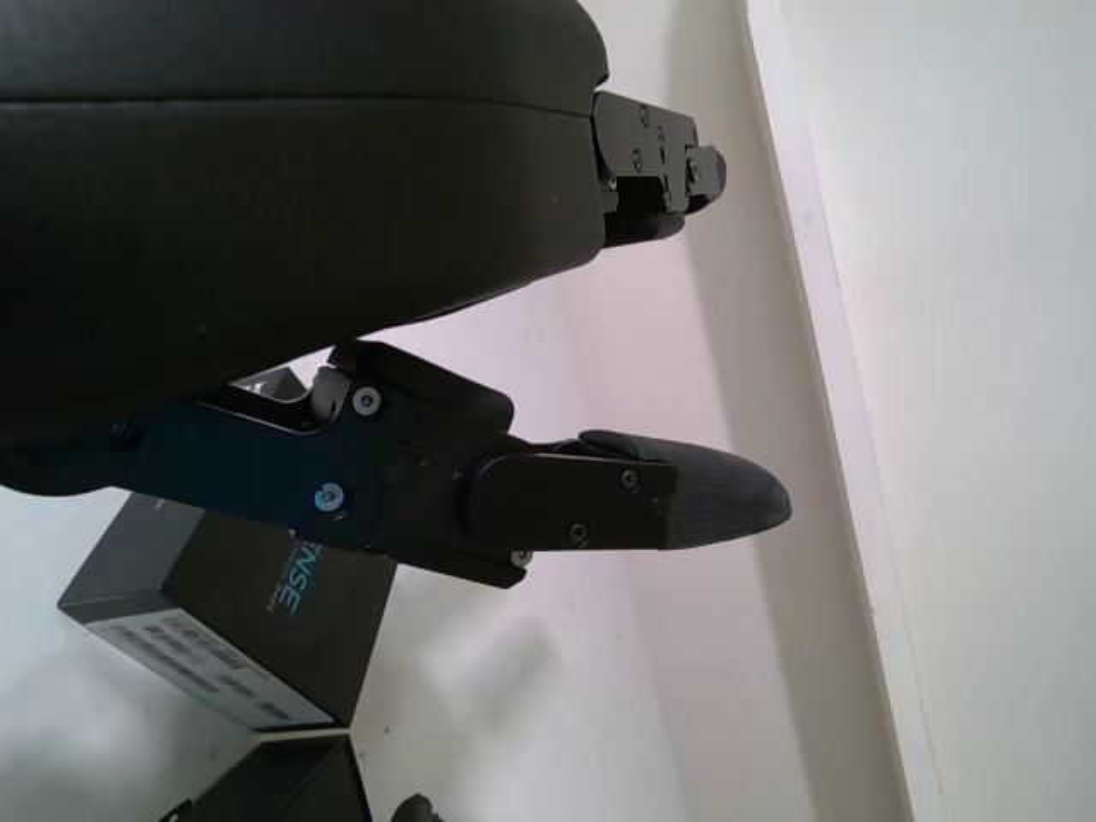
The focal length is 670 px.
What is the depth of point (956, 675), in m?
0.527
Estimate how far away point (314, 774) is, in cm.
19.0
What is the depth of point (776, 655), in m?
0.557
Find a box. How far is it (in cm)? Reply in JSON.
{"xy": [257, 617], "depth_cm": 17.9}
